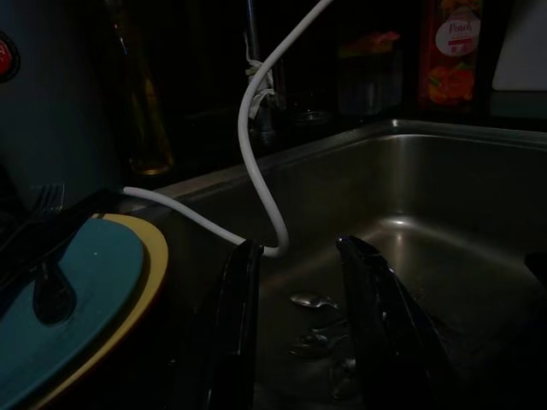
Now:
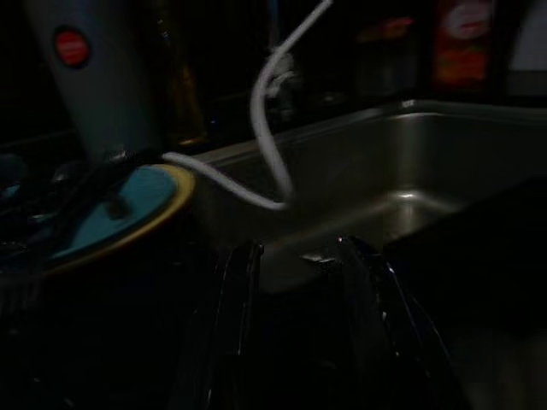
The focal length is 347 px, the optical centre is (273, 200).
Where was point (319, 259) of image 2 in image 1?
[311, 303]
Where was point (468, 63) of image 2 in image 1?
[457, 82]
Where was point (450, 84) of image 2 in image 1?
[439, 103]
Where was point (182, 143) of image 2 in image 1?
[145, 172]
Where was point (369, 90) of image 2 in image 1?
[353, 108]
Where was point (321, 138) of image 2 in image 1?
[307, 164]
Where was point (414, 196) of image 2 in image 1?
[405, 223]
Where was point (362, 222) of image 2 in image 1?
hidden
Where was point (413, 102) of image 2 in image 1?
[401, 122]
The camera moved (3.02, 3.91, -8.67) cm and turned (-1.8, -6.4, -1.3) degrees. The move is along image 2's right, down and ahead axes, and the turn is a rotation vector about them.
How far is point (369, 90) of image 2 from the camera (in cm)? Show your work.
Match in image 1: (353, 108)
Lens distortion: small
With the camera's turn undone = (353, 108) rotated by (1.8, 6.4, 1.3) degrees = (398, 95)
Shift in x = 398 - 369 = 29 px
Pixels from centre = 398 - 273 = 125 px
Depth = (focal length * move right - pixels from centre * move ahead) / shift = (347 * 3.02 - 125 * (-8.67)) / 29 = (1047.94 - (-1083.75)) / 29 = 2131.69 / 29 = 73.5 cm
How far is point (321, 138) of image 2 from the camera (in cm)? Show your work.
Match in image 1: (307, 164)
Lens distortion: small
With the camera's turn undone = (307, 164) rotated by (1.8, 6.4, 1.3) degrees = (348, 153)
Shift in x = 348 - 321 = 27 px
Pixels from centre = 348 - 273 = 75 px
Depth = (focal length * move right - pixels from centre * move ahead) / shift = (347 * 3.02 - 75 * (-8.67)) / 27 = (1047.94 - (-650.25)) / 27 = 1698.19 / 27 = 62.9 cm
